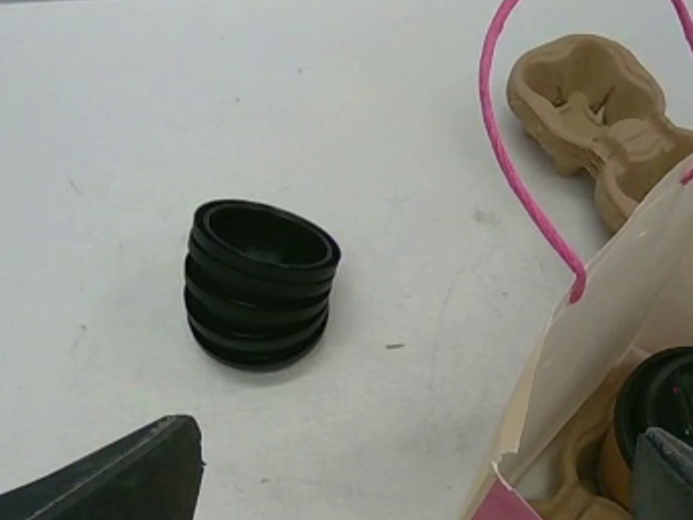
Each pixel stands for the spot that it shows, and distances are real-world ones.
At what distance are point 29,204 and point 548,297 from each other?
37.0 cm

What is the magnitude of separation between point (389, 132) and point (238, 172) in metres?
0.121

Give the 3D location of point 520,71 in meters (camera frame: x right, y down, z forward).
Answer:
(0.129, -0.139, 0.593)

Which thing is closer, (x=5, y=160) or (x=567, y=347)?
(x=567, y=347)

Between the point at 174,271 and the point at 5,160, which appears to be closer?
the point at 174,271

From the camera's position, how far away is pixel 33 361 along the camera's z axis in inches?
20.45

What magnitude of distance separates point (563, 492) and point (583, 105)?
1.071 feet

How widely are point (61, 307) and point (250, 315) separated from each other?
15.2 centimetres

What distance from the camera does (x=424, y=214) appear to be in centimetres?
59.2

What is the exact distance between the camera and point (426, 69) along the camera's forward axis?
26.39 inches

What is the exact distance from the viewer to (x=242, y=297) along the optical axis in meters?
0.463

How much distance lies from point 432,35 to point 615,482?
1.398ft

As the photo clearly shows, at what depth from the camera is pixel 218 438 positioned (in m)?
0.494

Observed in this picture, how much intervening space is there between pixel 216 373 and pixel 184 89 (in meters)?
0.244

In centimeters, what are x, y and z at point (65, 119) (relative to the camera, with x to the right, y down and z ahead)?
(-20.6, -10.2, 62.7)

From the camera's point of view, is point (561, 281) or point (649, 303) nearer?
point (649, 303)

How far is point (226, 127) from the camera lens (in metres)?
0.628

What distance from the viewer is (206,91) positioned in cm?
64.7

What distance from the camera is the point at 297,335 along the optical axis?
484 millimetres

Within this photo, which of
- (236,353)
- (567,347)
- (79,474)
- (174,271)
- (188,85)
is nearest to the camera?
(79,474)

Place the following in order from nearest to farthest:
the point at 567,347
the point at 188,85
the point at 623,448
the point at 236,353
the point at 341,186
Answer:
the point at 567,347, the point at 623,448, the point at 236,353, the point at 341,186, the point at 188,85

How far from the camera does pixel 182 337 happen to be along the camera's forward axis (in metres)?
0.532

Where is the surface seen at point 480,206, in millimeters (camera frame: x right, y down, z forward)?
(101, -40, 598)
